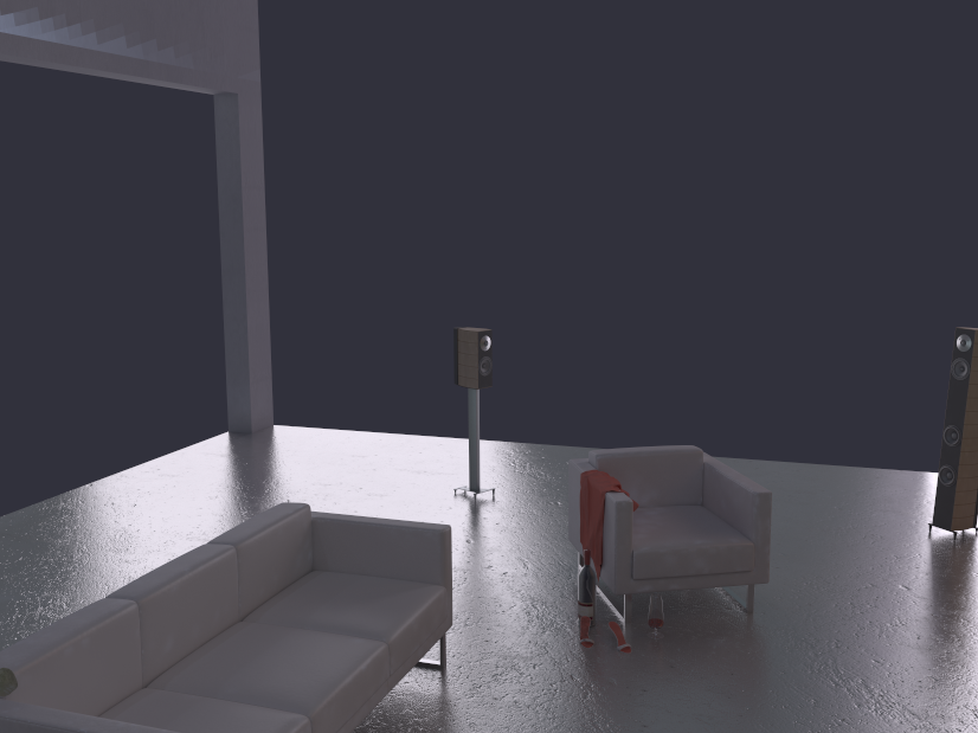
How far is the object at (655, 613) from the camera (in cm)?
577.4
